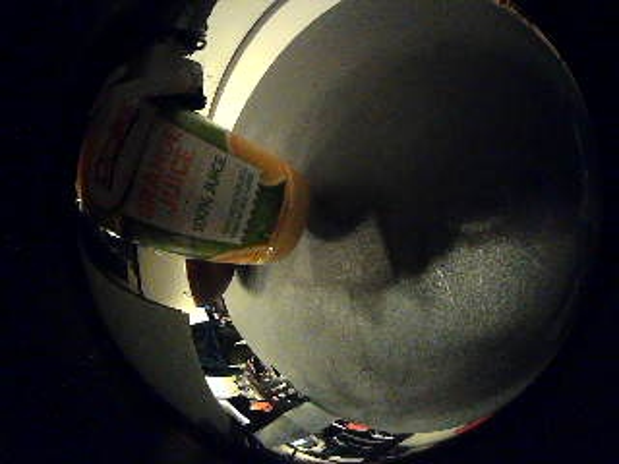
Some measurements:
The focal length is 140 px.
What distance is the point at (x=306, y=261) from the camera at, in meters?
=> Measured from the camera, the point at (x=306, y=261) is 0.122 m away.
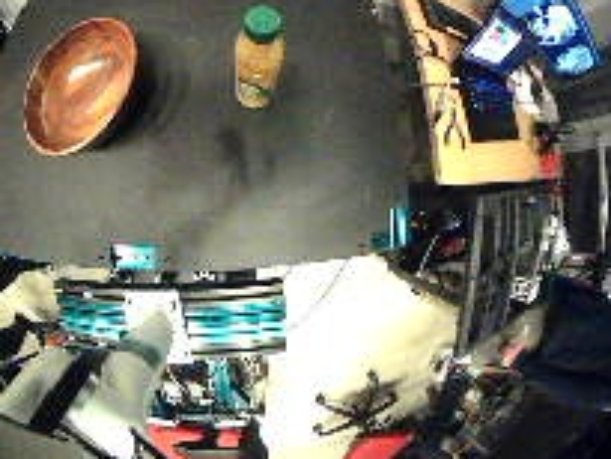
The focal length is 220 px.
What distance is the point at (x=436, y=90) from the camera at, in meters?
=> Measured from the camera, the point at (x=436, y=90) is 0.473 m away.
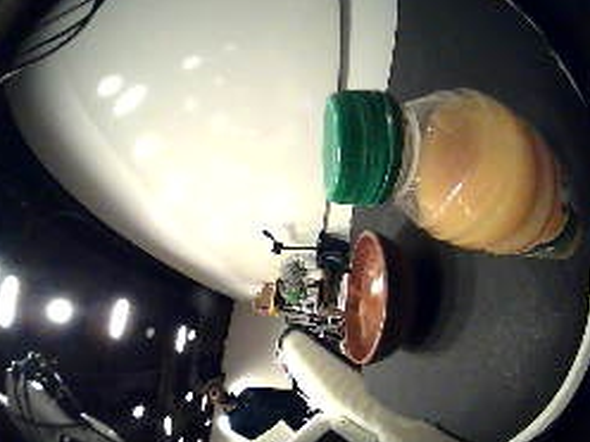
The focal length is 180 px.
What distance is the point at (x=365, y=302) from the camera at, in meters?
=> Measured from the camera, the point at (x=365, y=302) is 0.412 m away.
